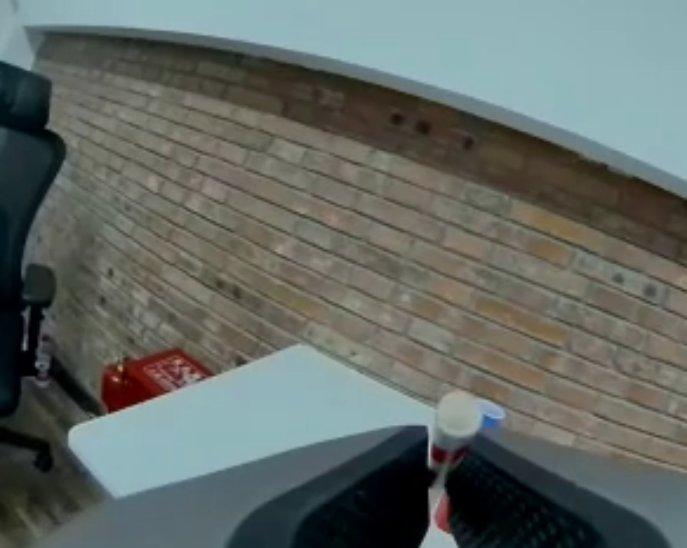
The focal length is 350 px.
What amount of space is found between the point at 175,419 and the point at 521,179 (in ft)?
2.803

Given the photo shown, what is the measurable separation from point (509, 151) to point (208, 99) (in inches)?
38.81

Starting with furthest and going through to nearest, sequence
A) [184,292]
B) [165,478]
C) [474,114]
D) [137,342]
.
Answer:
[137,342]
[184,292]
[474,114]
[165,478]

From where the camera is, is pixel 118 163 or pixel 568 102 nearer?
pixel 568 102

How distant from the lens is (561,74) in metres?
0.584

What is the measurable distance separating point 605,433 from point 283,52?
131.6 cm

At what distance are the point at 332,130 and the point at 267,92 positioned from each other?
0.278 meters

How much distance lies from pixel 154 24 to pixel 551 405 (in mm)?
1719

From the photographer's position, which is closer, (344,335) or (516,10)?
(516,10)

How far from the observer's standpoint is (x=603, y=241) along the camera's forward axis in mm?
685

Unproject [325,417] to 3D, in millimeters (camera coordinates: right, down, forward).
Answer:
(-41, 280, 686)

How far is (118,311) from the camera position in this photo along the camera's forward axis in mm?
1326

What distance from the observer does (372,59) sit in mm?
752

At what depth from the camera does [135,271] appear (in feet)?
4.199

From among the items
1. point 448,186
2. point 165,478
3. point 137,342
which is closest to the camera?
point 165,478

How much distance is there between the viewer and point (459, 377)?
83.2 centimetres

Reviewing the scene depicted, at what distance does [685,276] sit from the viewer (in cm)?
60.1

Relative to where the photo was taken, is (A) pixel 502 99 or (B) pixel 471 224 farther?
(B) pixel 471 224

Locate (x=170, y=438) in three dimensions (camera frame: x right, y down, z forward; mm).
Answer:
(-258, 236, 497)

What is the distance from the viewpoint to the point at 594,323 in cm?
70.0

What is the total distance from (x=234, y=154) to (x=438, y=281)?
2.418 ft

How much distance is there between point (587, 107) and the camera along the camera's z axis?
0.568 metres

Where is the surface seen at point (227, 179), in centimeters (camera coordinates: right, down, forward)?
(-36.7, -28.6, 109.9)
